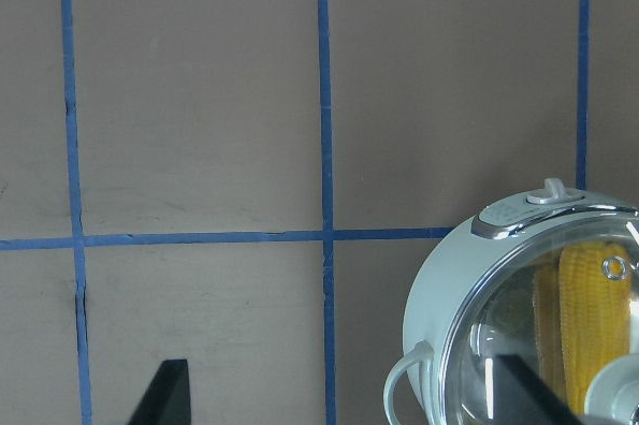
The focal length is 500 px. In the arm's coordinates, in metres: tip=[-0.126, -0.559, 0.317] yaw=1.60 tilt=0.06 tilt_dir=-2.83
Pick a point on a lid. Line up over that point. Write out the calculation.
Lid: pixel (556, 304)
Where the gripper would land: (317, 235)
Offset right in the picture ≈ 0.195 m
Offset up in the picture ≈ -0.051 m
Picture right, in the arm's axes = (cos(yaw), sin(yaw)) = (cos(1.60), sin(1.60)) = (-0.029, 1.000)
Picture up, in the arm's axes = (-sin(yaw), cos(yaw)) = (-1.000, -0.029)
Move = offset right × picture right + offset up × picture up = 0.195 × (-0.029, 1.000) + (-0.051) × (-1.000, -0.029) = (0.045, 0.196) m
Target = tip + move = (-0.126, -0.559) + (0.045, 0.196) = (-0.081, -0.363) m
Distance to move = √(0.045² + 0.196²) = 0.201 m
Lined up before the move (within 0.02 m)? 0.201 ≥ 0.02, so no
